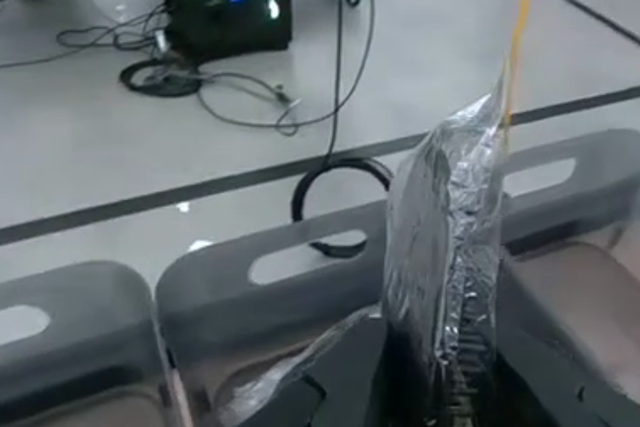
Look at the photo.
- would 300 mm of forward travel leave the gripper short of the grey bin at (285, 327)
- no
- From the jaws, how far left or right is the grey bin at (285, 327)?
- Should be 5.5 cm to the left.
